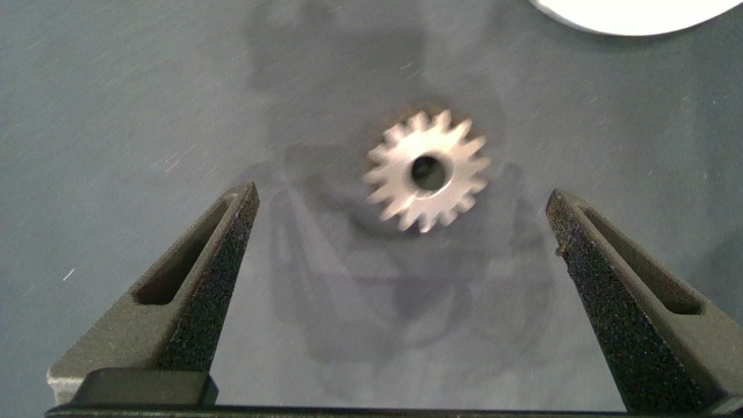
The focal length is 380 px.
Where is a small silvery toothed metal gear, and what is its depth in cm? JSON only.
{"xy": [424, 178], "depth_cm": 13.8}
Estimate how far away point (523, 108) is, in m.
0.150
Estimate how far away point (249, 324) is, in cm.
18.1
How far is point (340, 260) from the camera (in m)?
0.171
